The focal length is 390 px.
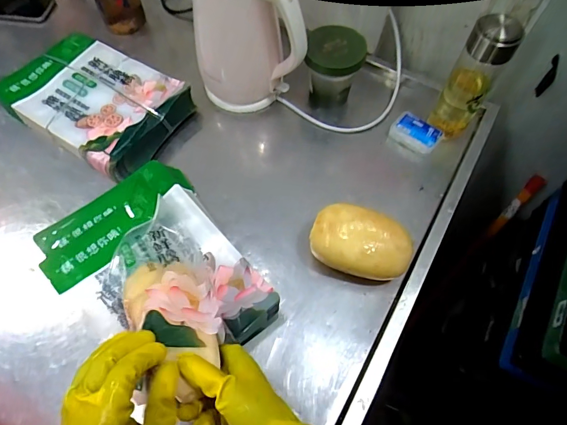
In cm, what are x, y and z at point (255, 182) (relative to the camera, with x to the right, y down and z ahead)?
(-4.7, -5.1, 65.7)

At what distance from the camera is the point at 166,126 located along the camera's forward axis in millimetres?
657

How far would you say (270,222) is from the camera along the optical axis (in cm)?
61.1

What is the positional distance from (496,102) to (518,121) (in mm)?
106

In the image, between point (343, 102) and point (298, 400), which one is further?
point (343, 102)

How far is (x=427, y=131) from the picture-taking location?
2.191ft

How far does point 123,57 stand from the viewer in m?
0.722

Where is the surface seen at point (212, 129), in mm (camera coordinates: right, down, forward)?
(-130, -151, 705)

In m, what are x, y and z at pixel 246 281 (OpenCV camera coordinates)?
(-0.049, 0.093, 0.515)

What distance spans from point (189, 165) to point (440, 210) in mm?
419

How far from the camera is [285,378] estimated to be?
1.629ft

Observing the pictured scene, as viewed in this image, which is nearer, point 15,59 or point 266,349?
point 266,349

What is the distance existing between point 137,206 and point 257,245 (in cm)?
18.4

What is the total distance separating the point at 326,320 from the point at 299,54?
1.316 feet

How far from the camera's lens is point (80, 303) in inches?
20.09

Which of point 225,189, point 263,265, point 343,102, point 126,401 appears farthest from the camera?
point 343,102

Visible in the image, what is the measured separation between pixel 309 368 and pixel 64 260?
1.188 ft

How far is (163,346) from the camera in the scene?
0.348 metres

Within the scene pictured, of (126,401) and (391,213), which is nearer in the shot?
(126,401)

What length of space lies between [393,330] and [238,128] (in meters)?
0.438

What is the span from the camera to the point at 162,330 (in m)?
0.362

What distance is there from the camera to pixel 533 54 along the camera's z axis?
2.090ft

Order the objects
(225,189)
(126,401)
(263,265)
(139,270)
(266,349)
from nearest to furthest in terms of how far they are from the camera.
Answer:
1. (126,401)
2. (139,270)
3. (266,349)
4. (263,265)
5. (225,189)
